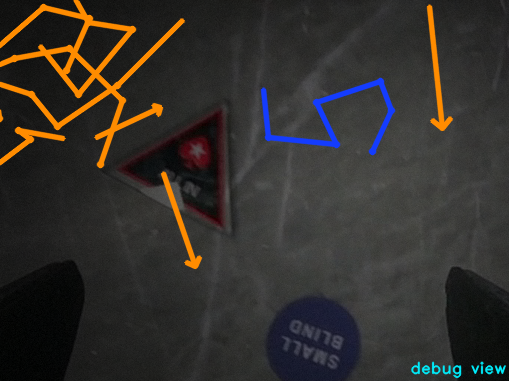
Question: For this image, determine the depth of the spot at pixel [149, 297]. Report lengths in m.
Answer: 0.317 m

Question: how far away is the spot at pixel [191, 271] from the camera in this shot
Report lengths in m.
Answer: 0.319 m

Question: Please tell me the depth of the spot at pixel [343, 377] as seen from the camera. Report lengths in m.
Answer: 0.320 m

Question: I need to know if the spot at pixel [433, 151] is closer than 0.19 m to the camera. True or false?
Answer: false

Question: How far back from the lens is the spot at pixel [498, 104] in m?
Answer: 0.339 m

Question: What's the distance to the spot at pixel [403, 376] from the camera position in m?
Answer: 0.326 m

